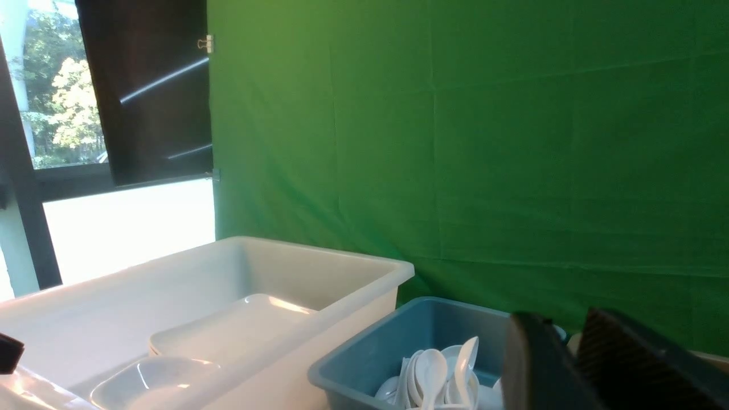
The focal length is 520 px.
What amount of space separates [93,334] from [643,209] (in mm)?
763

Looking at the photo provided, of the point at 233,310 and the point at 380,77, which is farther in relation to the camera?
the point at 233,310

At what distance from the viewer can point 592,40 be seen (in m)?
0.63

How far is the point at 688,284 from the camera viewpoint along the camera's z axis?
2.054 ft

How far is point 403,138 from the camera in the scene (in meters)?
0.79

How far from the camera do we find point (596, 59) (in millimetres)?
630

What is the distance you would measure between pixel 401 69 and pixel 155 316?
547 mm

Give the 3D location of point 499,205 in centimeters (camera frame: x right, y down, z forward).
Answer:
(17.6, -1.2, 72.8)

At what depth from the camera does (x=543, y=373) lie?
0.09 meters

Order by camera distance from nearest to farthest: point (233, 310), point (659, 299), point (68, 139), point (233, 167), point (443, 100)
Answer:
point (659, 299), point (443, 100), point (233, 310), point (233, 167), point (68, 139)

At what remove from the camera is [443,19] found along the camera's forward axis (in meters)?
0.72

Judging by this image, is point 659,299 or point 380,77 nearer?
point 659,299

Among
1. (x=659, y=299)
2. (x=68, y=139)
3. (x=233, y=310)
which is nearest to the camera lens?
(x=659, y=299)

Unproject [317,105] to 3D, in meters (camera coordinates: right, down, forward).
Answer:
(-0.095, -0.182, 0.858)

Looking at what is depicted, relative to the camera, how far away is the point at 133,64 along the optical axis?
1.18 m

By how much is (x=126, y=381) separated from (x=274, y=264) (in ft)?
1.24

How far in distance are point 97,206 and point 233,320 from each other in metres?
0.77

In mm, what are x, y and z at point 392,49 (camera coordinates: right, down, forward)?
(26, -245, 767)

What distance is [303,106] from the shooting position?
87.5 cm

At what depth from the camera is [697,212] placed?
60.7 cm

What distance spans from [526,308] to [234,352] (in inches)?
16.97

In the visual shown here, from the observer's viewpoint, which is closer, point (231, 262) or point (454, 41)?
point (454, 41)

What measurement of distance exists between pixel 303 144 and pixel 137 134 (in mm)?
565
